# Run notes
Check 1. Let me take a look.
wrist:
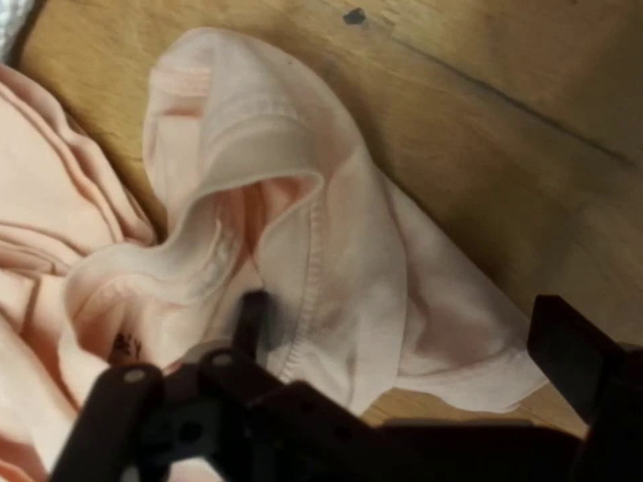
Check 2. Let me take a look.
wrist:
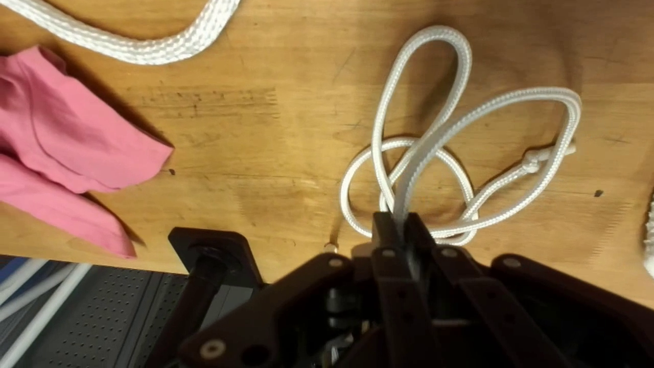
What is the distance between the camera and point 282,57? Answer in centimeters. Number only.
21.2
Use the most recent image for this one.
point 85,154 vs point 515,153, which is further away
point 85,154
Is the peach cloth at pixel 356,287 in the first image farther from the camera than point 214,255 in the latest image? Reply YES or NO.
NO
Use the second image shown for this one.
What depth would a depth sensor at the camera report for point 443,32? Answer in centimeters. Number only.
18.3
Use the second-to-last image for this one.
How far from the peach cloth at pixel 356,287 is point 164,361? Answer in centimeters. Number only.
6.7
